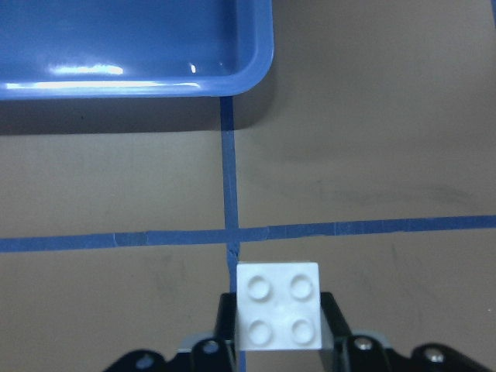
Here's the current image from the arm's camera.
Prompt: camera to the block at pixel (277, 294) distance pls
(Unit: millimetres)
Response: 140 mm or so.

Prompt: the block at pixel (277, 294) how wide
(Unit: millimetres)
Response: It's about 32 mm across.

